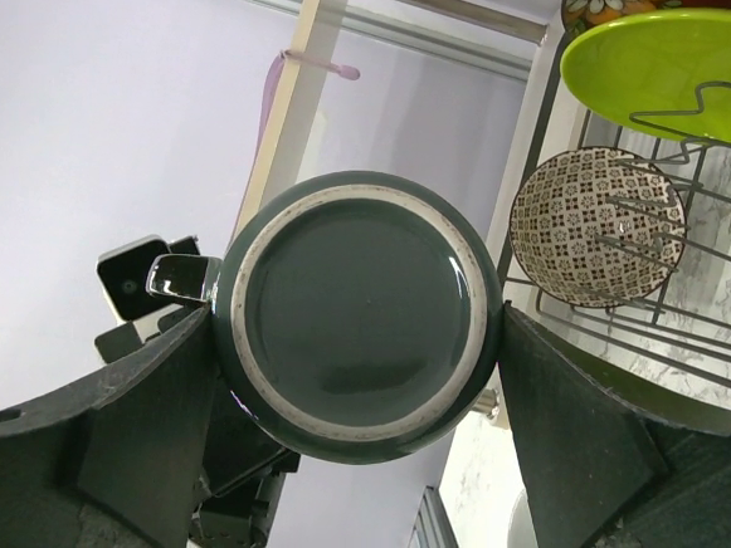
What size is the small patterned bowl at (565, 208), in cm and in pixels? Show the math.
Physical size ≈ 11.5 cm
Opposite edges: (597, 147), (597, 307)
Apparent size = 307 - 147 = 160 px
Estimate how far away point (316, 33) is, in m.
0.49
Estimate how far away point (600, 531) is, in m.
0.08
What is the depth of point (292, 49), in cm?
46.2
